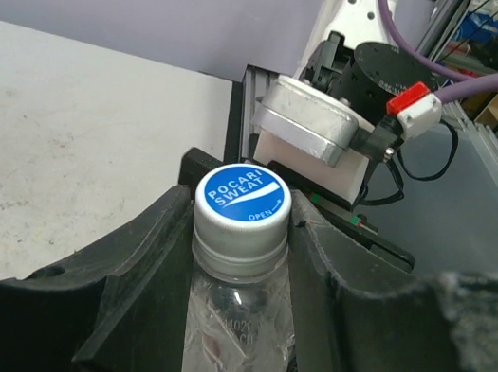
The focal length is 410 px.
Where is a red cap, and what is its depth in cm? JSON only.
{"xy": [418, 90], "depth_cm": 22.3}
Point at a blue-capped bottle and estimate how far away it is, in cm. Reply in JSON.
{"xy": [239, 329], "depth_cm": 13.4}
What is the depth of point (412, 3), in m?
0.745
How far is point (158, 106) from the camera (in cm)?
66.0
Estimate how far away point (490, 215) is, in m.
0.711
